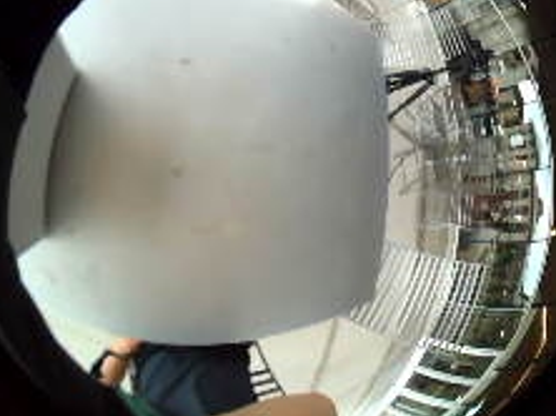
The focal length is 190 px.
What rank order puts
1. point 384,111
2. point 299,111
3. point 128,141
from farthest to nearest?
point 384,111 > point 299,111 > point 128,141

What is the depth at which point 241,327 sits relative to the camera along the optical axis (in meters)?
0.393

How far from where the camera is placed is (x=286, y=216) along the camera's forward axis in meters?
0.401

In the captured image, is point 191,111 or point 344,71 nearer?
point 191,111

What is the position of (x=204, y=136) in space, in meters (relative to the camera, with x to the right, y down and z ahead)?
(-0.128, -0.119, 0.295)

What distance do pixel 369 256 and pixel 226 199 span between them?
481mm

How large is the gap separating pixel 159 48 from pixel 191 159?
0.215 m

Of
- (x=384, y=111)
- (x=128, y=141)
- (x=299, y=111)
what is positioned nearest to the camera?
(x=128, y=141)

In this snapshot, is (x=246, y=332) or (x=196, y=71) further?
(x=246, y=332)

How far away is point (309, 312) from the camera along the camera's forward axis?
479 millimetres

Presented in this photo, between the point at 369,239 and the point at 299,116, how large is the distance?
0.422 meters

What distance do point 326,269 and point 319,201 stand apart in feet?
0.597

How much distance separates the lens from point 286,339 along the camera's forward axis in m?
1.248

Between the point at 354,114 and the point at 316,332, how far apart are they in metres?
1.490

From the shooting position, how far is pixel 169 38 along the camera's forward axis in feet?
0.718

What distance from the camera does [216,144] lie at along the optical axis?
30.8cm

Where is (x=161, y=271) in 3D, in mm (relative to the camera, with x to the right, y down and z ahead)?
(-200, 120, 297)

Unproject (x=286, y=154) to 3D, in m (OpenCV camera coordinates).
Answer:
(0.018, -0.110, 0.377)

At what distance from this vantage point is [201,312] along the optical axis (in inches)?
13.59

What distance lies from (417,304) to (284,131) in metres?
0.985

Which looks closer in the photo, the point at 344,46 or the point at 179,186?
the point at 179,186

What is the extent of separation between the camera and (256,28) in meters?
0.289

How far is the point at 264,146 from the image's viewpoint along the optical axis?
353mm
